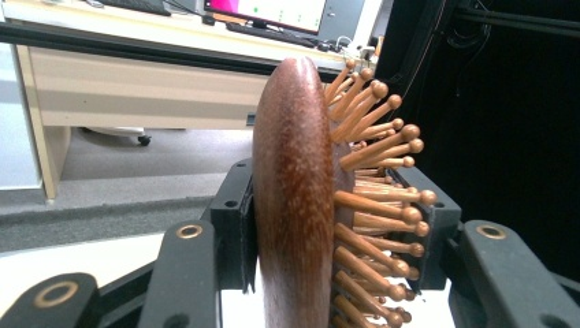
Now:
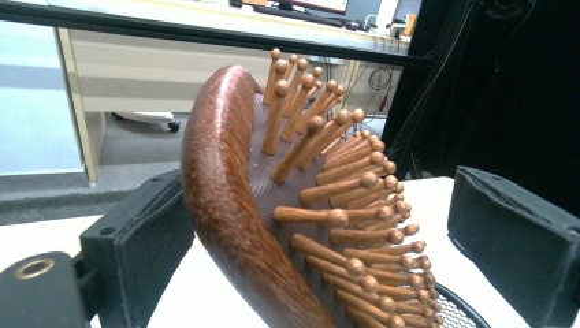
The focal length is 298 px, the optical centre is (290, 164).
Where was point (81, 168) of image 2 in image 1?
[37, 184]
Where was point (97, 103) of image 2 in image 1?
[58, 117]
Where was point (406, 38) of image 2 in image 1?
[375, 60]
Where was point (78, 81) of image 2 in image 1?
[37, 94]
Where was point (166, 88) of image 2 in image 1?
[133, 103]
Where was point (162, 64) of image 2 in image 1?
[128, 80]
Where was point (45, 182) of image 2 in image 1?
out of view
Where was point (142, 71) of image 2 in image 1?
[108, 86]
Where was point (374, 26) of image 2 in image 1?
[345, 47]
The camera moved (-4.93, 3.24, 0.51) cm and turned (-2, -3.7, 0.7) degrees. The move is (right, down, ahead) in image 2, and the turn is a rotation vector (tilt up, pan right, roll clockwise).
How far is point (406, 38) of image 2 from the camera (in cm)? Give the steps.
In image 1: (375, 60)
Lens distortion: small
Without the rotation = (375, 60) rotated by (2, 3.7, -0.7) degrees = (396, 45)
Parallax in x = 396 - 406 = -10 px
Pixels from centre = 396 - 290 = 106 px
Depth = (focal length * move right - pixels from centre * move ahead) / parallax = (298 * (-4.93) - 106 * 0.51) / (-10) = (-1469.14 - 54.06) / (-10) = -1523.2 / (-10) = 152.3 cm
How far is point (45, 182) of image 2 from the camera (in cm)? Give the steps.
In image 1: out of view, so can't triangulate
Depth ≈ 118.1 cm
